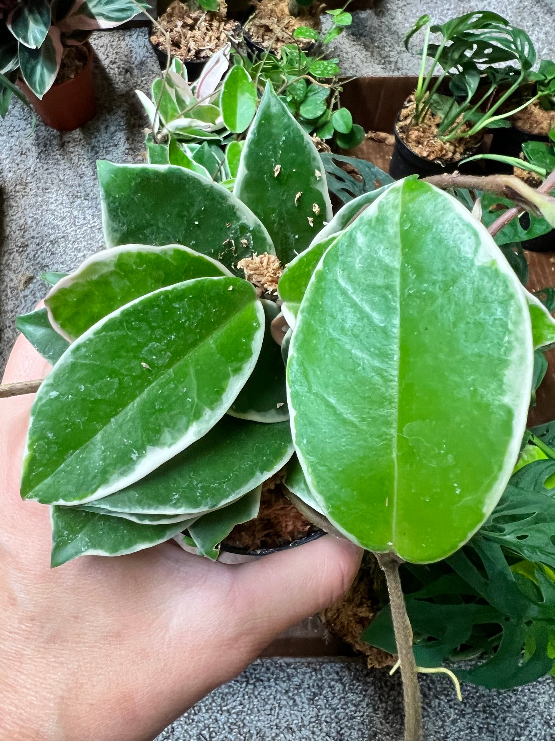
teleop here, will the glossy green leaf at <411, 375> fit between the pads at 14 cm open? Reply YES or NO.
YES
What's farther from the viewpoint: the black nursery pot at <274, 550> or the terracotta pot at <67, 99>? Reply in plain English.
The terracotta pot lies farther out.
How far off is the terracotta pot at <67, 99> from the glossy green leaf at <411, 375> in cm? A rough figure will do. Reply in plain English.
~54 cm
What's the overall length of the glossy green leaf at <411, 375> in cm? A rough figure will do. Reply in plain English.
Maybe 10 cm.
